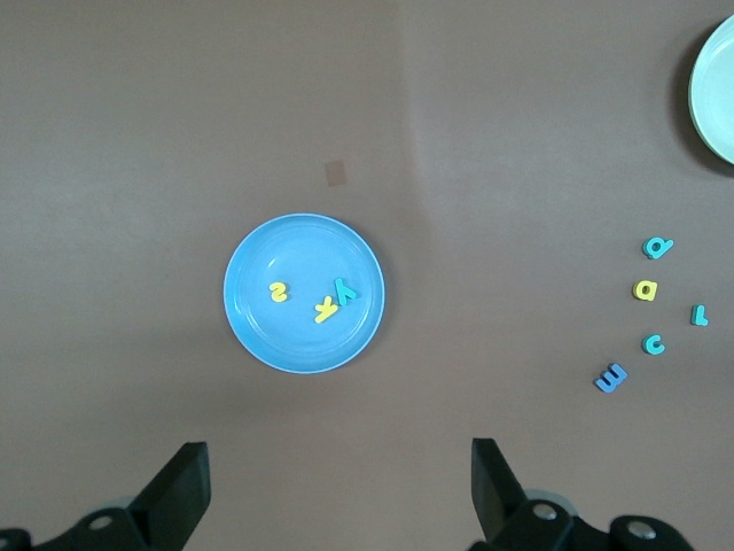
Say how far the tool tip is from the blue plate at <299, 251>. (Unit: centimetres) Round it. ~41 centimetres
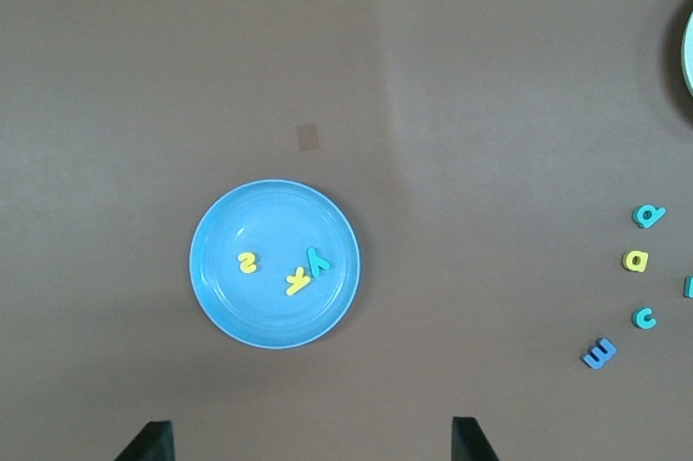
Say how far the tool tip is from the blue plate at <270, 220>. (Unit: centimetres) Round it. ~41 centimetres
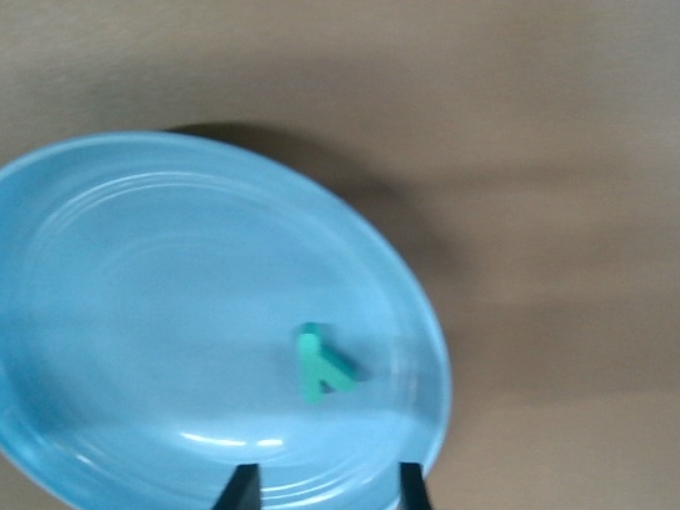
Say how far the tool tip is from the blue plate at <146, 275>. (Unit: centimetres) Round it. ~11 centimetres
